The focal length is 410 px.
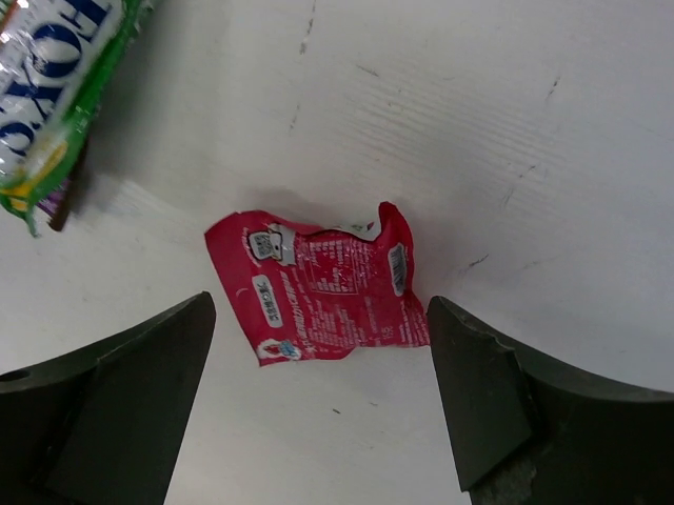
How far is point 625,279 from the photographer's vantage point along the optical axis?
175mm

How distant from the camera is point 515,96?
0.168 metres

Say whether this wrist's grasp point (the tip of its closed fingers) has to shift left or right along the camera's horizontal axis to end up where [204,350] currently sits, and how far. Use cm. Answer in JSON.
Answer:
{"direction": "left", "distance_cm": 3.9}

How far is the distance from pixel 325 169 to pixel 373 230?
3.9cm

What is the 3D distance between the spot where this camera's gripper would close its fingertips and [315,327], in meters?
0.059

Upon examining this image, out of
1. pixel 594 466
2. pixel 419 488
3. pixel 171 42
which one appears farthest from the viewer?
pixel 419 488

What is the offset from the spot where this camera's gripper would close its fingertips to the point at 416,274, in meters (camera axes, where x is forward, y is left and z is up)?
(0.047, -0.044, 0.009)

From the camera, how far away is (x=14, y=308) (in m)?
0.267

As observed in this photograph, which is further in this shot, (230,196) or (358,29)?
(230,196)

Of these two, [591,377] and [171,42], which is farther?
[171,42]

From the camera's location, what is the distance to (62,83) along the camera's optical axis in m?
0.172

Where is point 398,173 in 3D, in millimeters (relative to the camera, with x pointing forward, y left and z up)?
(187, -28, 39)

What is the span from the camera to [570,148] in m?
0.168

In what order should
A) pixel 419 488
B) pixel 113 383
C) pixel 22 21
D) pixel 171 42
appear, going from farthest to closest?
pixel 419 488
pixel 171 42
pixel 22 21
pixel 113 383

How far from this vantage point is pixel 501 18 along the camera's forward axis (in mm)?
162

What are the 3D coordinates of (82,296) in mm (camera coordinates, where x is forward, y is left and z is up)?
(250, 156, -23)

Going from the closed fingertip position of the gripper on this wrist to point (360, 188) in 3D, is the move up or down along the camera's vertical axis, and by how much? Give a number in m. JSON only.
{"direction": "up", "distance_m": 0.049}

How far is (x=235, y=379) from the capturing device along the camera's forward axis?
0.780 feet

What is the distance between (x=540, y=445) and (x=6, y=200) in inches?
8.75

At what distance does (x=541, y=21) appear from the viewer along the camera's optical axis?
159 mm

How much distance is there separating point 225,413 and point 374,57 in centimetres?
21.0

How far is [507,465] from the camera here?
0.082 metres

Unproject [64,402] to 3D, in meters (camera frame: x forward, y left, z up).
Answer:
(0.067, 0.045, -0.024)

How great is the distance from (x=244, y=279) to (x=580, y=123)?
16.2 cm

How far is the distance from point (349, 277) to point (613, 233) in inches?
4.45

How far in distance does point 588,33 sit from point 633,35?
16 mm

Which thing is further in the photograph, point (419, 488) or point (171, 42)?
point (419, 488)
